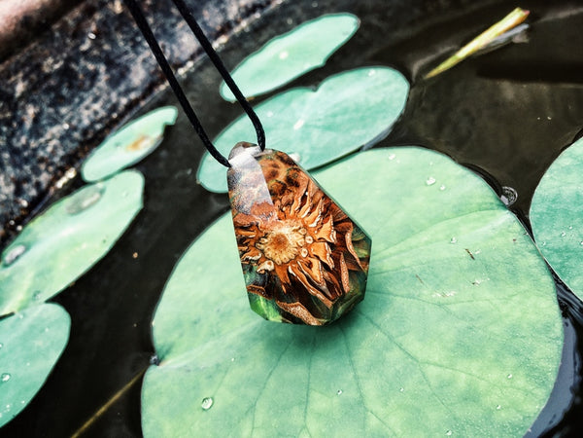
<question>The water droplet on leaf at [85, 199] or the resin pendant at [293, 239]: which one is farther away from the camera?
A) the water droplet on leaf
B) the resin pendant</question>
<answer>A)</answer>
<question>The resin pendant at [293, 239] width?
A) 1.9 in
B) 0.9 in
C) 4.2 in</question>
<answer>B)</answer>
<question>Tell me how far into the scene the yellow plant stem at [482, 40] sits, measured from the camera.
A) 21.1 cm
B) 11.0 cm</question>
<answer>A)</answer>
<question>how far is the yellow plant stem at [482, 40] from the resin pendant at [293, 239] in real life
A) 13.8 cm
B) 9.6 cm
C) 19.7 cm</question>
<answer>B)</answer>
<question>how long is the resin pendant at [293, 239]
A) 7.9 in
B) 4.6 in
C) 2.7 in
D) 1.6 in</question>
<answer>D)</answer>
